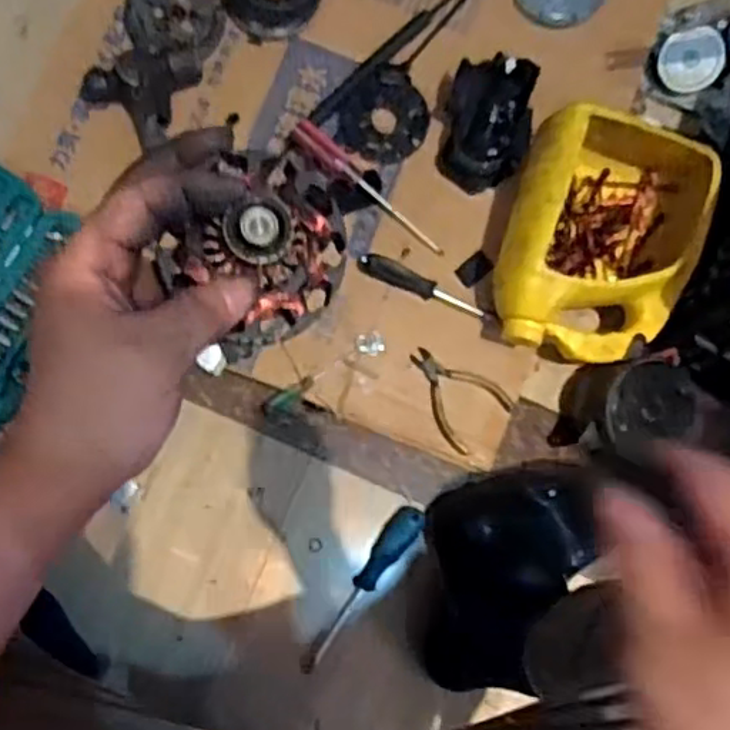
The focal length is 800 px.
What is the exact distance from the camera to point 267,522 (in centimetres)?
80.4

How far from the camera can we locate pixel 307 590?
793mm

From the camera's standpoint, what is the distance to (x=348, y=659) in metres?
0.779

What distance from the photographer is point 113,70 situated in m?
0.863

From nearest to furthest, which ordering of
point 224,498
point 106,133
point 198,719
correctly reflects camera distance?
point 198,719, point 224,498, point 106,133

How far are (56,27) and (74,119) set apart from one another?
0.121 m

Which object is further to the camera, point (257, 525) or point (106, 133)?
point (106, 133)

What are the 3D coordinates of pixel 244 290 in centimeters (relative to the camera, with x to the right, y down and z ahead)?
(-4.9, -2.8, 32.3)

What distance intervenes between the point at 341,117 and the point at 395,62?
3.32 inches

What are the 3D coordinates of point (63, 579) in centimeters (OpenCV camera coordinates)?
(-29.6, 21.0, 73.0)

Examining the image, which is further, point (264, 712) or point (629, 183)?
point (629, 183)

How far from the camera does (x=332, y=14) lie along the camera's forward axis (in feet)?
3.110

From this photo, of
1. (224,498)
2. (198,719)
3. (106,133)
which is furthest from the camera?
(106,133)

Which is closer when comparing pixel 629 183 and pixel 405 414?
pixel 405 414

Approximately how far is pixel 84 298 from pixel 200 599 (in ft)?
1.797

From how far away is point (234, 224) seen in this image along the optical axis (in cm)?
31.7

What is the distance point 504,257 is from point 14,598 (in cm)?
64.3

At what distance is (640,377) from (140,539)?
1.705 feet

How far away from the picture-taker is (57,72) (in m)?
0.904

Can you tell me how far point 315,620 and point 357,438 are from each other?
0.194 m

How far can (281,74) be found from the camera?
92.8 cm

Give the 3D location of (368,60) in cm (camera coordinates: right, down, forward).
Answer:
(-0.3, -31.6, 92.1)

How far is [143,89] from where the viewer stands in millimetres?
839
